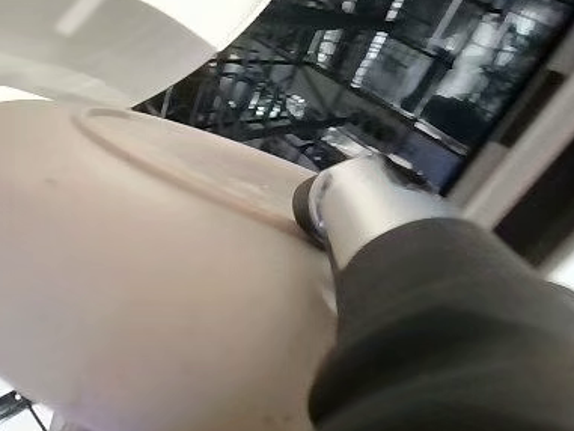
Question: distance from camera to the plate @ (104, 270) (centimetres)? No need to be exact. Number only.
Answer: 9

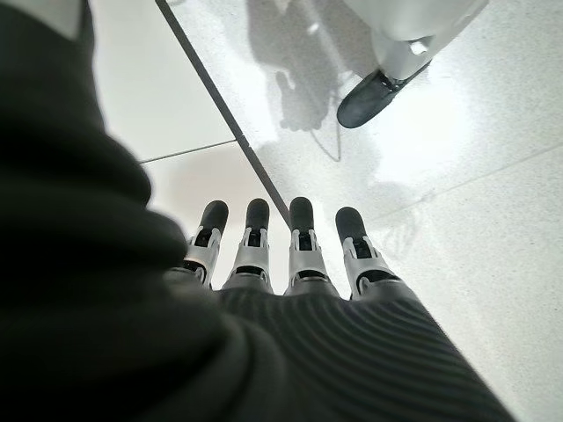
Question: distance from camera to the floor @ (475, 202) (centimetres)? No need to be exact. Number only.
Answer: 49

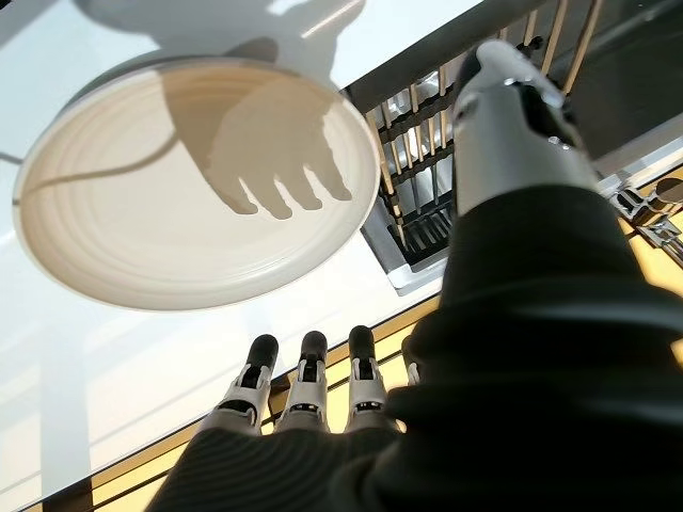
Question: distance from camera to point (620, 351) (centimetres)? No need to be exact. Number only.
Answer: 4

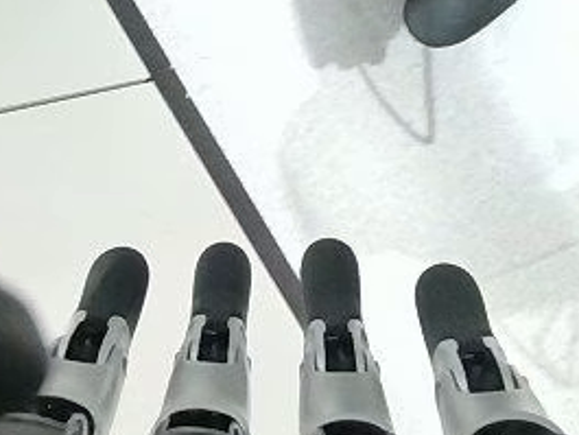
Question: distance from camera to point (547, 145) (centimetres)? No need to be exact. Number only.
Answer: 54

